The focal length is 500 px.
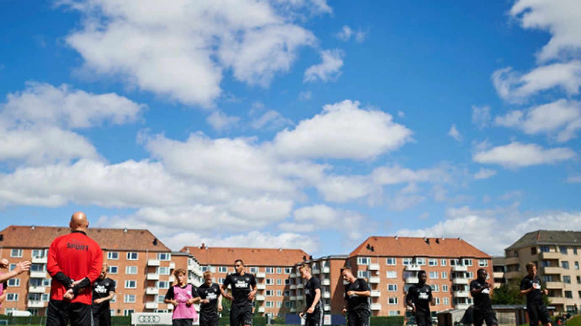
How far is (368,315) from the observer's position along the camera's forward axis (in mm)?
12391

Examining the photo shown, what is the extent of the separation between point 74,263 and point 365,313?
7514mm

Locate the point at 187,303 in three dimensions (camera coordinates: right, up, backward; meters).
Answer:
(-2.58, -3.52, -12.33)

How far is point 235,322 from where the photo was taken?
1160 cm

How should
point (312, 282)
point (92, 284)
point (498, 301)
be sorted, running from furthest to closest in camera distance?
1. point (498, 301)
2. point (312, 282)
3. point (92, 284)

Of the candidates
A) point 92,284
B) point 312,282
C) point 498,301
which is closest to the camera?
point 92,284

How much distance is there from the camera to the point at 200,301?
40.2 ft

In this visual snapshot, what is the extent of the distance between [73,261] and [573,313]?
9263cm

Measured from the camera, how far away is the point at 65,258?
666 centimetres

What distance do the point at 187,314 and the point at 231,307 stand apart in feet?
4.17

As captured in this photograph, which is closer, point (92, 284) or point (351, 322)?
point (92, 284)

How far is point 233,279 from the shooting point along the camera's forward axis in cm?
1180

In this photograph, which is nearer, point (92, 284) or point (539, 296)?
point (92, 284)

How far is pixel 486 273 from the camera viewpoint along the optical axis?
1382 cm

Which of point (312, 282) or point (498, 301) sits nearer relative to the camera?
point (312, 282)

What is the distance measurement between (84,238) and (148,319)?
216ft

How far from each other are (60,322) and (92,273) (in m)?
0.75

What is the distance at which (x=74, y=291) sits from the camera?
6504 mm

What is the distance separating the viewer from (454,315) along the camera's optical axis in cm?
6501

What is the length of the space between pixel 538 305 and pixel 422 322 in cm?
305

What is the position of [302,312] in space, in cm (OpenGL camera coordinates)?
(25, -338, -1130)

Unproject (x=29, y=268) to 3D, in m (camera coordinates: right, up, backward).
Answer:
(-3.69, -1.50, -6.83)

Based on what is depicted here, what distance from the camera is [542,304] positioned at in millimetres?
13455
